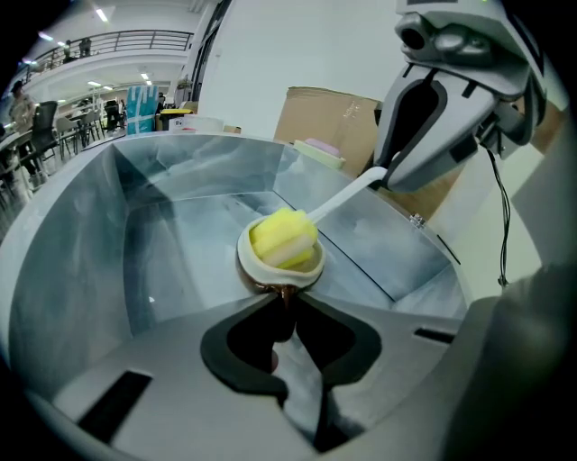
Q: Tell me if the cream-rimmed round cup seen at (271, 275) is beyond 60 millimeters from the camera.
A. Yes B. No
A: A. Yes
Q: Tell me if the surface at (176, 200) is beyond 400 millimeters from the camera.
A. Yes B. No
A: B. No
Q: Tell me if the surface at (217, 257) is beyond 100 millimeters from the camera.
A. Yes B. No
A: A. Yes
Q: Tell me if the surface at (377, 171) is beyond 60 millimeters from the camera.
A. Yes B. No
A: A. Yes
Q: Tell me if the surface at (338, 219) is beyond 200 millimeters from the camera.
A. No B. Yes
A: B. Yes
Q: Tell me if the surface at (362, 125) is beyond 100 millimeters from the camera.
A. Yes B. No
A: A. Yes
